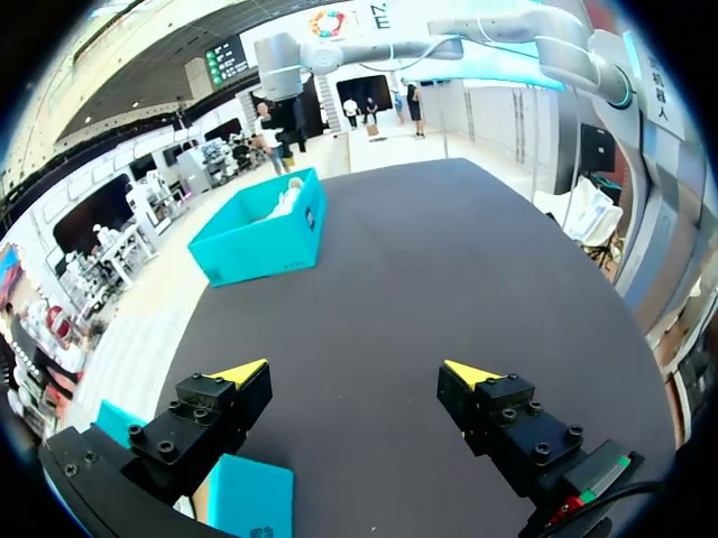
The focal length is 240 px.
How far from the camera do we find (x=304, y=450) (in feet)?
0.783

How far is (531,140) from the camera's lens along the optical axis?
7.806 feet

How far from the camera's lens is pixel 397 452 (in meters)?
0.220

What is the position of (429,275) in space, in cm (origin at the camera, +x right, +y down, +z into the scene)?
(13.6, 0.1, 43.2)

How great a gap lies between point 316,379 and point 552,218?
163.1 cm

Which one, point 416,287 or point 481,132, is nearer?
point 416,287

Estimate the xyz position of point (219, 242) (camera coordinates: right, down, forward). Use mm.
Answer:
(-306, -71, 463)

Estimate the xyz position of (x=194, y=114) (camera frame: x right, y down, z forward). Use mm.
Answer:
(-5330, -5265, 5082)

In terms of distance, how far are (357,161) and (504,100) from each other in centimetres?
296.2

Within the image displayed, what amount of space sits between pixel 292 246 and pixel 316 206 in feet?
0.689

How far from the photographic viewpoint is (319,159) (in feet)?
15.725

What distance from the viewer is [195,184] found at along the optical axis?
5499 mm

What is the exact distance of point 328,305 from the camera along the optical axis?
16.88 inches

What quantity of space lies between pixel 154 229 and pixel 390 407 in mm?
5958

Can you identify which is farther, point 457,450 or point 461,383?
point 457,450

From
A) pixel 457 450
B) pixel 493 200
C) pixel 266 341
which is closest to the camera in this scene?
pixel 457 450

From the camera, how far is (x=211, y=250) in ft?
1.562

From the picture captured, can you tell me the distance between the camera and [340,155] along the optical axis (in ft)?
15.425

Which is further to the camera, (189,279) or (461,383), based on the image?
(189,279)

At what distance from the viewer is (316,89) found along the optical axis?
5576 mm

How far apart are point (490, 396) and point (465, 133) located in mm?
5804

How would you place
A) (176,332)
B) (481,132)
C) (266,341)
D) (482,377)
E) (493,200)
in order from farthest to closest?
(481,132) > (176,332) > (493,200) > (266,341) > (482,377)

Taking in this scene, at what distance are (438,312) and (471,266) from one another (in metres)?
0.135
